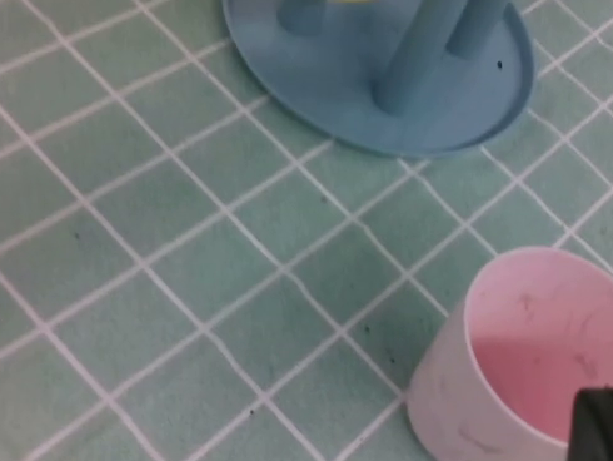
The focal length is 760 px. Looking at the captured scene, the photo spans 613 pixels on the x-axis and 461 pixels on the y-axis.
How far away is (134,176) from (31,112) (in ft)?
0.179

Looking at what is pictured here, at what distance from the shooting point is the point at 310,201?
0.381 m

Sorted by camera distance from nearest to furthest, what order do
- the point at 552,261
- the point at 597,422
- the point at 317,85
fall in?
the point at 597,422 < the point at 552,261 < the point at 317,85

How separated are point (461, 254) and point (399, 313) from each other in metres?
0.054

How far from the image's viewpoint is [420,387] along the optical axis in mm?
310

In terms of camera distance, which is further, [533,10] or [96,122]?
[533,10]

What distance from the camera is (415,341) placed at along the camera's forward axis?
355 mm

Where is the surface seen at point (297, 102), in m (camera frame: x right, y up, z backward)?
(-0.005, 0.068, -0.408)

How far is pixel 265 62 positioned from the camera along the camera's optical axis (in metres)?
0.416

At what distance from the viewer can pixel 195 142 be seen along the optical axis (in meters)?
0.378

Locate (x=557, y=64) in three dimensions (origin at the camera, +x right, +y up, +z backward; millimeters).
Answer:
(164, 109, -499)

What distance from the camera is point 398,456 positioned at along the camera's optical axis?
321 mm

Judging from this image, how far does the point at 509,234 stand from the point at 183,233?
17.6cm

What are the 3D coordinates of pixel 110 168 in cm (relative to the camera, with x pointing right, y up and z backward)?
(-8.9, 2.8, -35.6)

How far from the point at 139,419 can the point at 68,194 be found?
0.349 feet

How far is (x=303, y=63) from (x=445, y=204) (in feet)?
0.362

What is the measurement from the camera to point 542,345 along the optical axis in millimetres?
319

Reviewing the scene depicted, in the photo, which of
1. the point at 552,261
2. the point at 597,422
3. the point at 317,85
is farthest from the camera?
the point at 317,85

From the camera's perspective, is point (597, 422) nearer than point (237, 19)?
Yes

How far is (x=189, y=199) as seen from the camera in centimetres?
36.0

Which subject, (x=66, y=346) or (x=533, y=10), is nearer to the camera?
(x=66, y=346)

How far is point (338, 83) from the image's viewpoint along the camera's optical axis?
1.391ft

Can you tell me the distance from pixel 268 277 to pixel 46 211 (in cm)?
9.9
